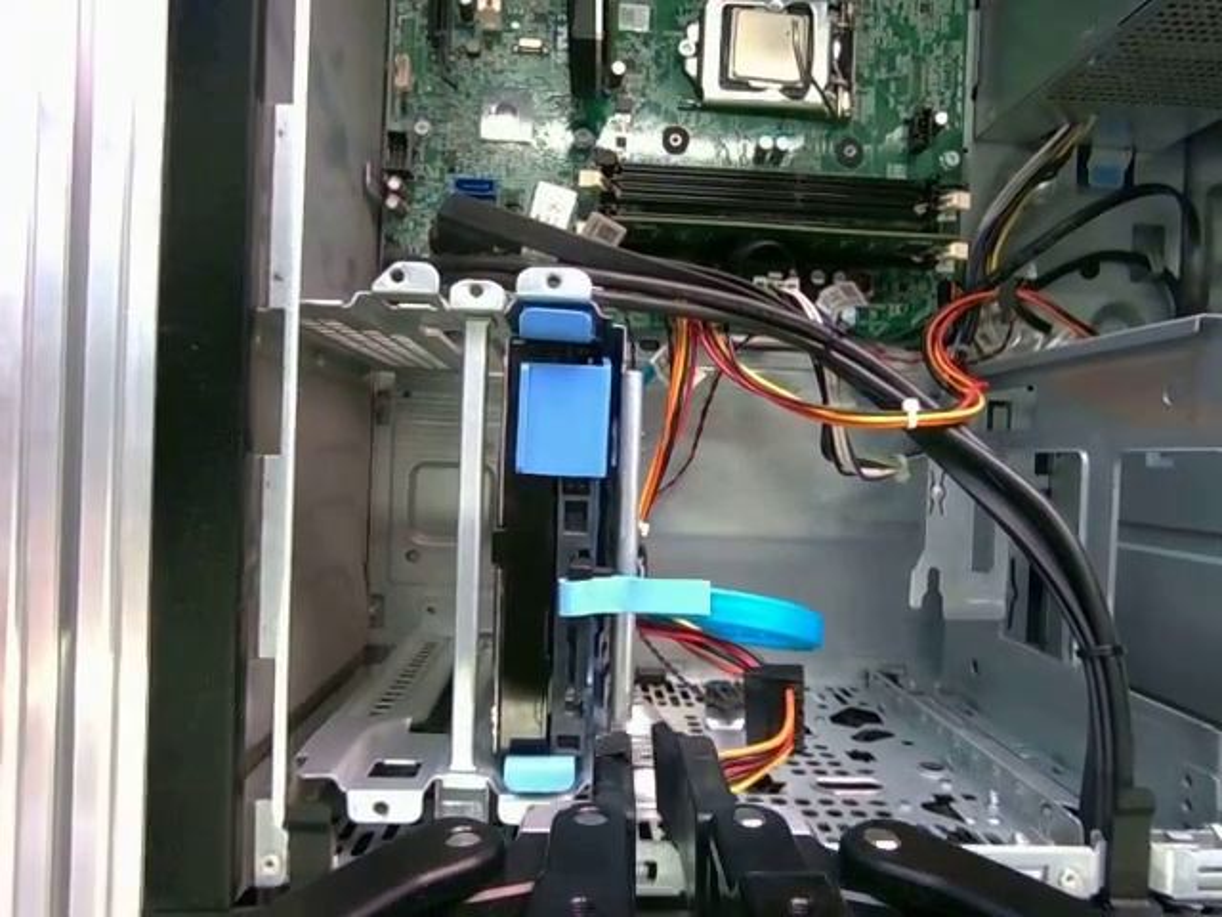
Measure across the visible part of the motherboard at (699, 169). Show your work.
Actual size ≈ 24.4 cm
Opposite edges: (384, 169), (963, 169)
Size in pixels = 963 - 384 = 579 px
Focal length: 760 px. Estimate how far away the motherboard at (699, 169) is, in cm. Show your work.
Distance = focal length * actual size / size in pixels = 760 * 24.4 / 579 = 32.0 cm
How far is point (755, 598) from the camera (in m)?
0.173
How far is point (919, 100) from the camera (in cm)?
32.3
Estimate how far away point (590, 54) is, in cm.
26.2
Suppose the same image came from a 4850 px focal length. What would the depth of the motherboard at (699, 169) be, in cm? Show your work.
Distance = focal length * actual size / size in pixels = 4850 * 24.4 / 579 = 204.4 cm
